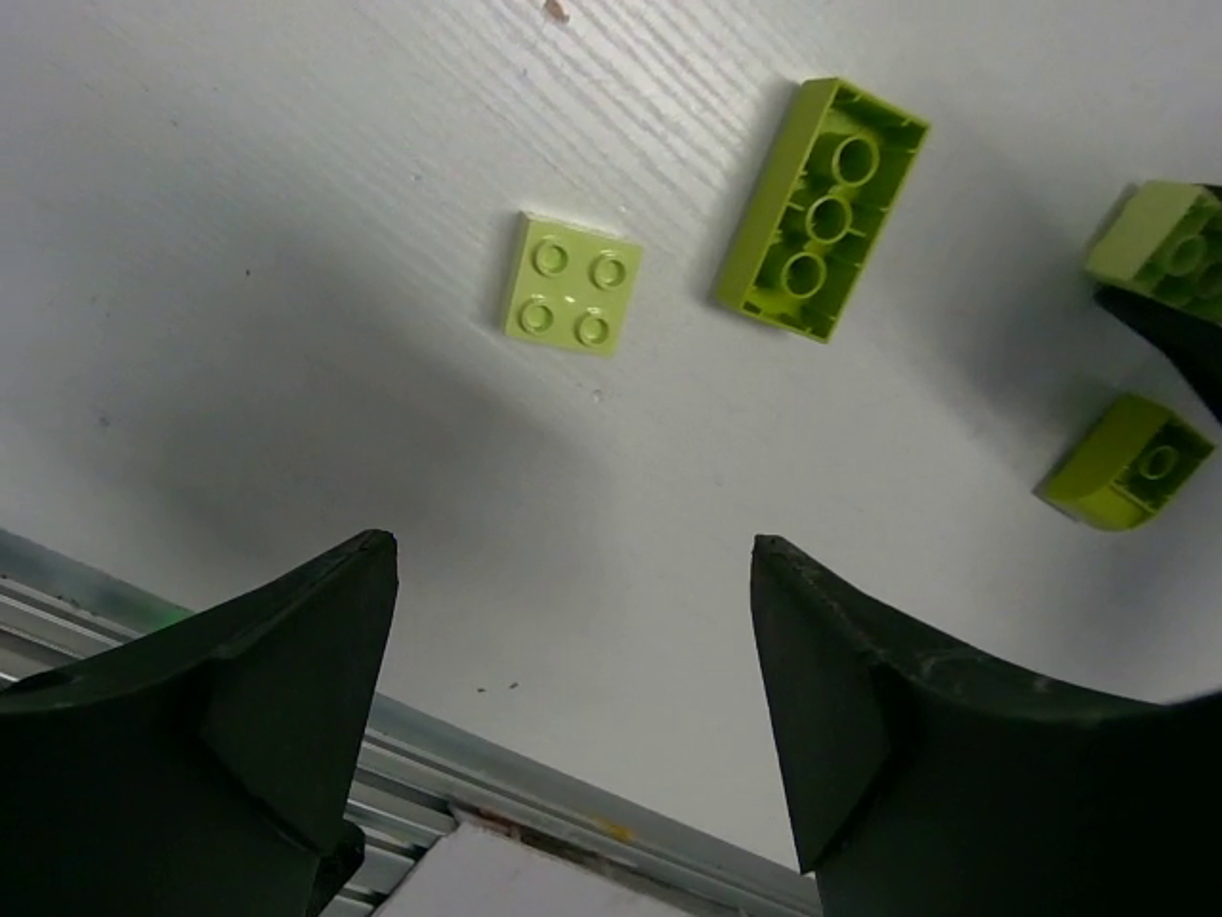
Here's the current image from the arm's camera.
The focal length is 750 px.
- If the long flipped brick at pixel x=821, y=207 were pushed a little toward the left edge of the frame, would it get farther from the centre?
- no
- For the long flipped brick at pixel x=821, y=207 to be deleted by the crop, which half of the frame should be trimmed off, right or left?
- right
